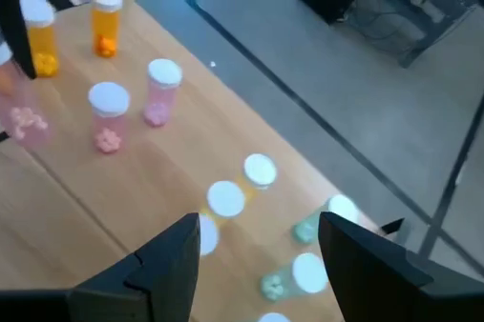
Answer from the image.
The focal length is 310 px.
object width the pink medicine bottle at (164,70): 2.1 centimetres
